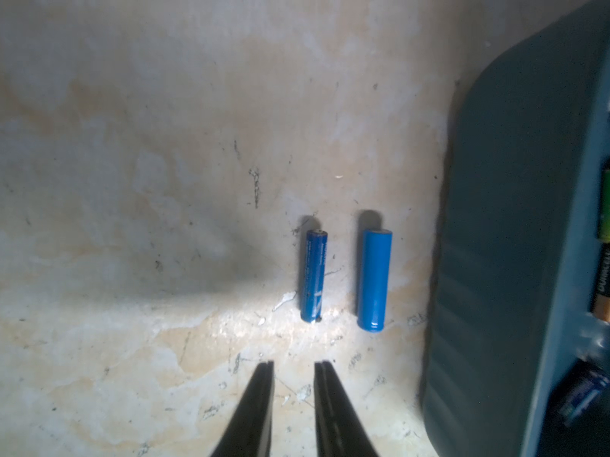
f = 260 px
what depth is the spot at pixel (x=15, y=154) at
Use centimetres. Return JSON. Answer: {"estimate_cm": 9.7}
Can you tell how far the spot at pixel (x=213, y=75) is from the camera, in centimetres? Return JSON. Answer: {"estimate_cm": 10.6}
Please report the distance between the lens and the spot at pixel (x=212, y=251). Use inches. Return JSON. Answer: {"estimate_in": 4.7}
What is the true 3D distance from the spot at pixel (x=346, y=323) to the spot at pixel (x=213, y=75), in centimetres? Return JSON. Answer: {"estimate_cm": 12.9}
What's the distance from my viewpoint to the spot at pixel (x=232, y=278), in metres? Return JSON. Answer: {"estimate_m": 0.122}
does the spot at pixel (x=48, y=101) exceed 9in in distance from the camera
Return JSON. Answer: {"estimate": false}
